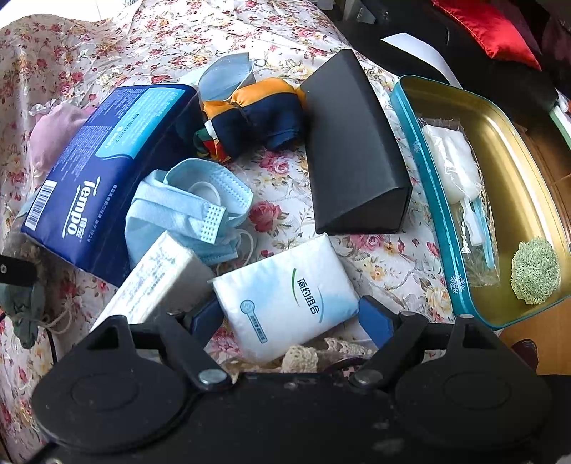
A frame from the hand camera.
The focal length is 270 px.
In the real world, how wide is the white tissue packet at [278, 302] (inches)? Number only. 1.9
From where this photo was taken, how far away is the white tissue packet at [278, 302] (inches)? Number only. 5.1
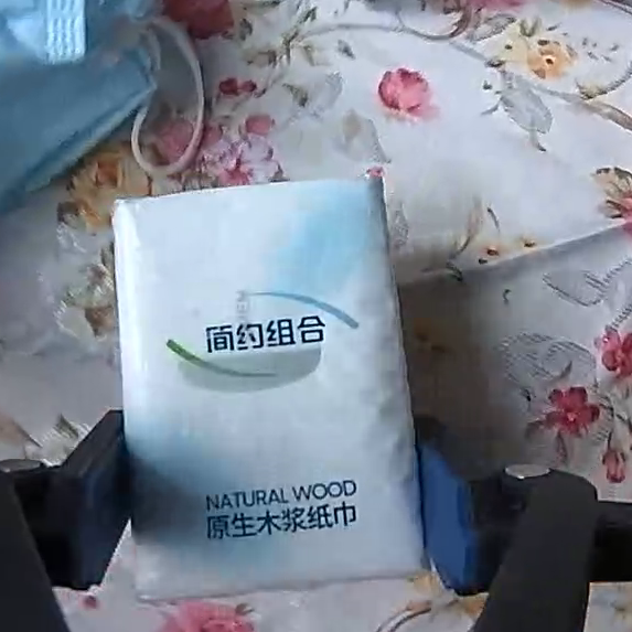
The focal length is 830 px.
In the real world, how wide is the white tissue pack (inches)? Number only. 1.8
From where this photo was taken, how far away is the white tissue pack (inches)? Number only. 5.2
